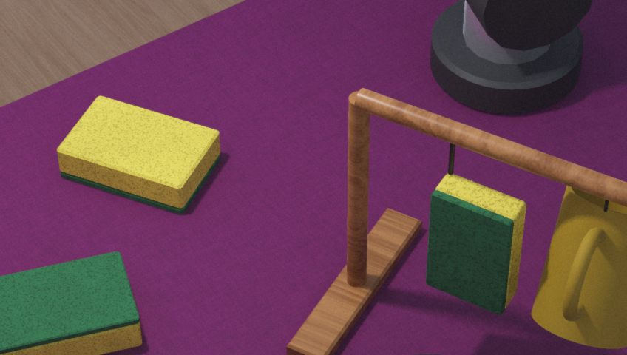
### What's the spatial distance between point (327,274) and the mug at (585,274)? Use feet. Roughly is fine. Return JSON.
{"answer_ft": 1}

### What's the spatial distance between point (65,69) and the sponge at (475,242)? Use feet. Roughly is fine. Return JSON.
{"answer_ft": 5}

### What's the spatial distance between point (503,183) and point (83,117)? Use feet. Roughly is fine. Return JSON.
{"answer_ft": 1}

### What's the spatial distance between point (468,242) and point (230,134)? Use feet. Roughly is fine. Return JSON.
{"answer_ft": 1}

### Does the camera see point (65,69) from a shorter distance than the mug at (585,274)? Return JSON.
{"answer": false}

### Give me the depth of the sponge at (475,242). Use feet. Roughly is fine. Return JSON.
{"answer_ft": 4}

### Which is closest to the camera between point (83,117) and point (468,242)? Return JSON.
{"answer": "point (468,242)"}

